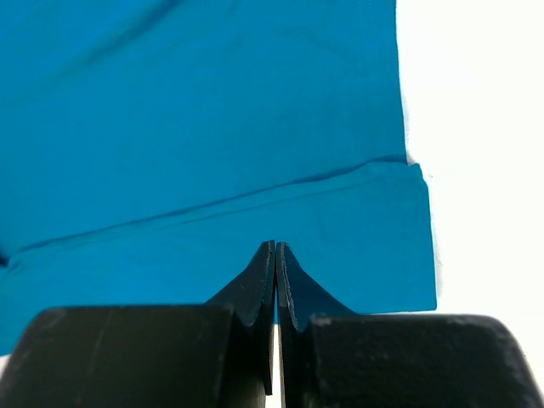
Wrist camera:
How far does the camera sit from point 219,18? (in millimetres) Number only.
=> 215
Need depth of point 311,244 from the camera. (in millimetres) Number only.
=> 259
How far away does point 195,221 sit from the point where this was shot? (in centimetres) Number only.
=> 26.7
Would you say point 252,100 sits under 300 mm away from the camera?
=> yes
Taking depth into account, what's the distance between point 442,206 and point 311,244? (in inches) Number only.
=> 3.9
